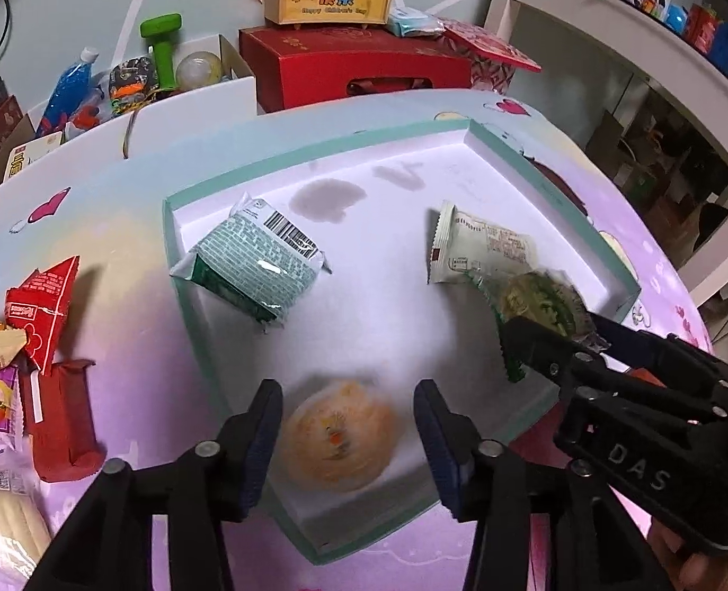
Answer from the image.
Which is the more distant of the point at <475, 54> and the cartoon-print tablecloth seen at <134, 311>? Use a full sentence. In terms of distance to the camera, between the point at <475, 54> and the cartoon-print tablecloth seen at <134, 311> the larger belongs to the point at <475, 54>.
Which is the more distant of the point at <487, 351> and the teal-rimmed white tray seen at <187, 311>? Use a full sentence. In terms of distance to the camera, between the point at <487, 351> and the teal-rimmed white tray seen at <187, 311> the larger belongs to the point at <487, 351>.
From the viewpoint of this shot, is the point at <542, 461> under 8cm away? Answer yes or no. No.
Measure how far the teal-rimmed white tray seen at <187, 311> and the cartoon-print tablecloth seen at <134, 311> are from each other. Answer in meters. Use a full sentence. The teal-rimmed white tray seen at <187, 311> and the cartoon-print tablecloth seen at <134, 311> are 0.052m apart.
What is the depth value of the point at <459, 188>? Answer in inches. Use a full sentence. Along the camera's viewing axis, the point at <459, 188> is 10.2in out.
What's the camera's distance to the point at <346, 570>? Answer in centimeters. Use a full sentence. The distance from the camera to the point at <346, 570> is 11.5cm.
